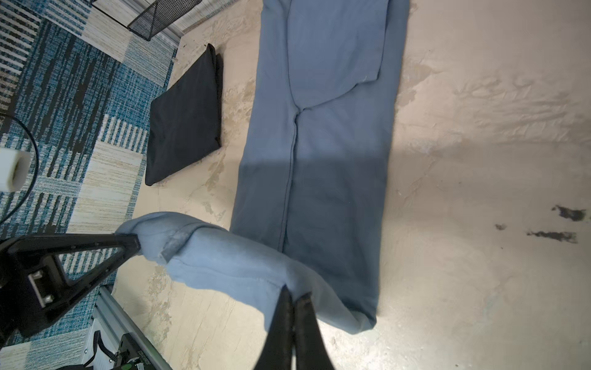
| the folded black t-shirt @ (185, 122) depth | 43.4 centimeters |
| the spot at (502, 113) observed depth | 18.0 centimeters |
| deeper of the spot at (300, 109) and the spot at (239, 82) | The spot at (239, 82) |
| the spot at (528, 214) camera depth | 15.9 centimeters |
